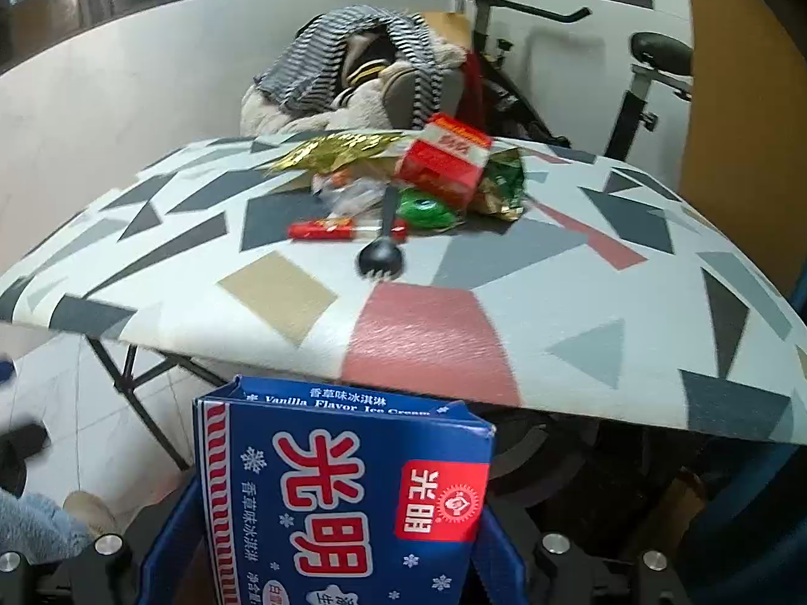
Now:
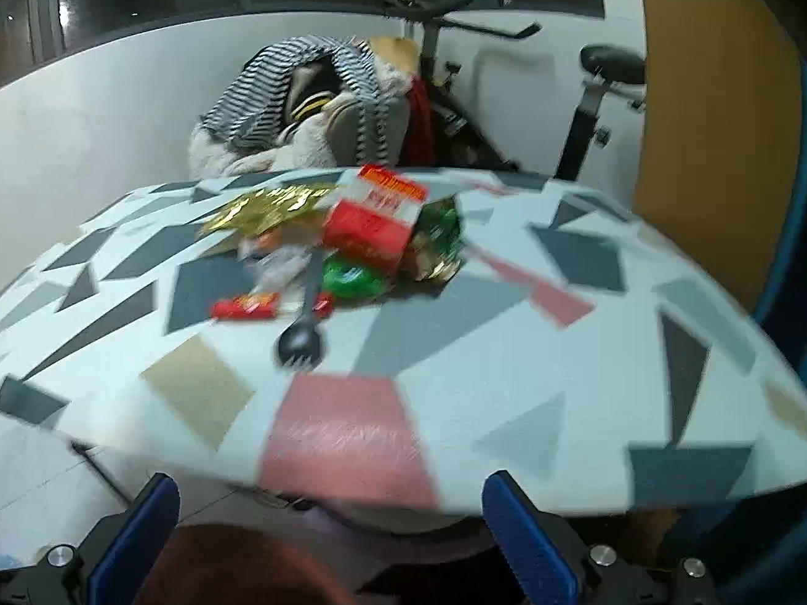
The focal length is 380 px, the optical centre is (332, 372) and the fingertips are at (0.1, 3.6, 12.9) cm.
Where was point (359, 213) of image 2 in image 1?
[433, 151]
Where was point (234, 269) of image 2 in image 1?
[306, 202]
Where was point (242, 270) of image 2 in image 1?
[316, 201]
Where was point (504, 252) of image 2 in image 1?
[561, 207]
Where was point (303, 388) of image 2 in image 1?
[385, 294]
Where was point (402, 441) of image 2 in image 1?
[482, 343]
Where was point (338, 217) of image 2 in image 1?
[415, 153]
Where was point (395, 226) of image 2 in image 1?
[467, 166]
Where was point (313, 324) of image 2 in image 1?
[393, 242]
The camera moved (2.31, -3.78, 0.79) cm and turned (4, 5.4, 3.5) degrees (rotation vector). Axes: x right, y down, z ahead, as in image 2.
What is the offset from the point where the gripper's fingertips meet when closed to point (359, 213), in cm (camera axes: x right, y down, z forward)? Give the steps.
In image 1: (433, 151)
Lens distortion: too large to triangulate
Estimated depth ~ 24.6 cm
Right of the camera ~ 1.9 cm
Down from the camera ~ -11.0 cm
Offset = (right, down, depth) - fingertips = (1.9, -11.0, 24.6) - (0.1, 3.6, 12.9) = (1.8, -14.6, 11.7) cm
Between the fingers? no
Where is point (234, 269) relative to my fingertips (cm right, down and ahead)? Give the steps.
In image 1: (306, 202)
Lens distortion: too large to triangulate
Estimated depth ~ 32.0 cm
Right of the camera ~ -8.7 cm
Down from the camera ~ -9.1 cm
Offset = (right, down, depth) - fingertips = (-8.7, -9.1, 32.0) - (0.1, 3.6, 12.9) = (-8.8, -12.7, 19.1) cm
Between the fingers? no
